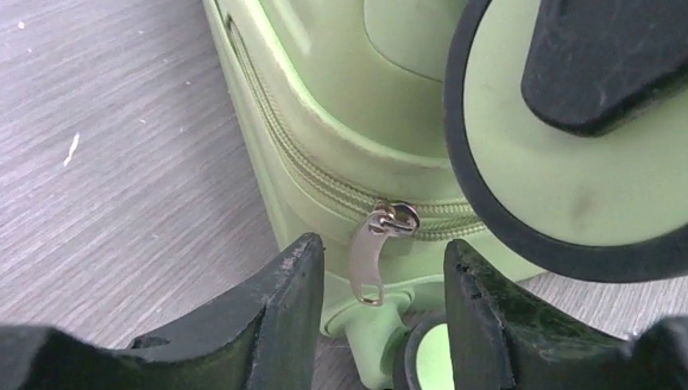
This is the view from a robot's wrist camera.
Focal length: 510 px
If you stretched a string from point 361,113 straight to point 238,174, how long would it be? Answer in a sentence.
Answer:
It comes to 20 cm.
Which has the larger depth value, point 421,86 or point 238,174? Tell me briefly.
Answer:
Point 238,174.
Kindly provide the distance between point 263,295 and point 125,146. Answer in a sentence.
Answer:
They're about 25 cm apart.
